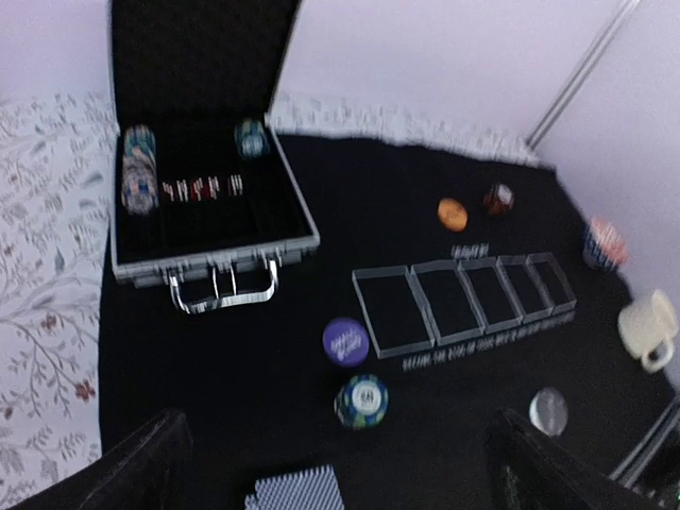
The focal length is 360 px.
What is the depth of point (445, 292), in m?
0.419
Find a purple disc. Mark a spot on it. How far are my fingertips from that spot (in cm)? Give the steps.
Where the fingertips would meet: at (338, 433), depth ≈ 9.4 cm
Purple disc: at (345, 337), depth ≈ 34.3 cm
Forward = object depth - fingertip depth = 34.3 - 9.4 = 24.9 cm
Right of the fingertips ≈ 0.8 cm
Down from the fingertips ≈ 3.2 cm
Straight-line distance = √(forward² + right² + down²) = √(24.9² + 0.8² + 3.2²) = 25.1 cm
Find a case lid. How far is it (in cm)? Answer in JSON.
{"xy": [194, 57], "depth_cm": 34.1}
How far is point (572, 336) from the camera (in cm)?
44.7
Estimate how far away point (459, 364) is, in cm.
36.5
